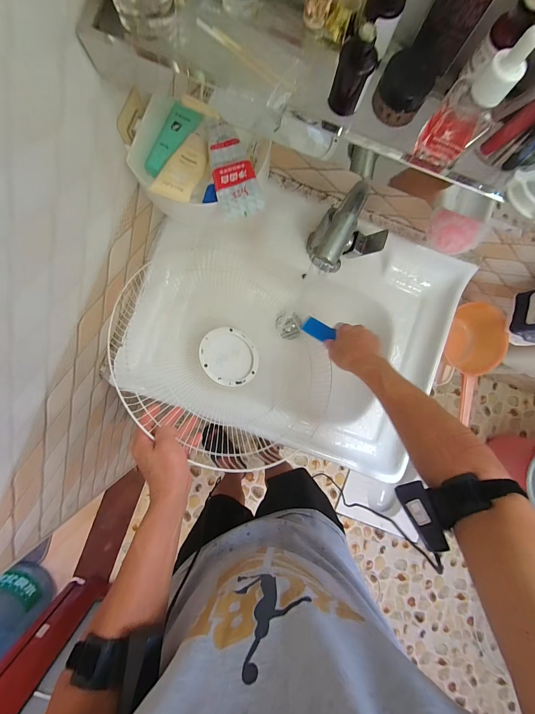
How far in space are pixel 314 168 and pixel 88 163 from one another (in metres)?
0.343

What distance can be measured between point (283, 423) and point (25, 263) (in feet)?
1.485

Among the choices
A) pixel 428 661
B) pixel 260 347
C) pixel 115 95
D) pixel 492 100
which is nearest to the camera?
pixel 492 100

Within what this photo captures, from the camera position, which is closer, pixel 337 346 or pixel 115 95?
pixel 115 95

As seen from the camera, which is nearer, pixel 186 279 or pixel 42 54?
pixel 42 54

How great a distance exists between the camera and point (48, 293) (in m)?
0.352

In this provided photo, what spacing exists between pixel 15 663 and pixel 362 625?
4.197ft

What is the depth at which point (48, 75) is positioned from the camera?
0.843ft

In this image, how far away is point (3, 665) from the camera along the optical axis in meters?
0.891

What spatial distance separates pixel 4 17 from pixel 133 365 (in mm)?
426

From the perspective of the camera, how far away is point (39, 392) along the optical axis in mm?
401

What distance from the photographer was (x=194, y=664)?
24.4cm

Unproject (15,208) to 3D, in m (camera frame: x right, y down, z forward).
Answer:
(-0.237, -0.139, 0.273)

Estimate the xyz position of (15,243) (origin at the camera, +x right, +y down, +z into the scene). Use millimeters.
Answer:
(-248, -112, 286)

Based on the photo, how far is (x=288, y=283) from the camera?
674 mm

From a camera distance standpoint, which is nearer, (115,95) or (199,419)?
(115,95)

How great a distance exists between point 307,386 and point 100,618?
46.5 cm

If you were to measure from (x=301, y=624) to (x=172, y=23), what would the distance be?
21.76 inches

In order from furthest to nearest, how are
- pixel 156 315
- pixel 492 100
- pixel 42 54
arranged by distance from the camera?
pixel 156 315
pixel 42 54
pixel 492 100

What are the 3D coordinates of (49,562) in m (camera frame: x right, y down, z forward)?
(-0.947, 0.891, 1.257)

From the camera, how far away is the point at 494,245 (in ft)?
1.717

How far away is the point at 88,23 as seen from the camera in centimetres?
27.3

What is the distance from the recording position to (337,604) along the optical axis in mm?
284
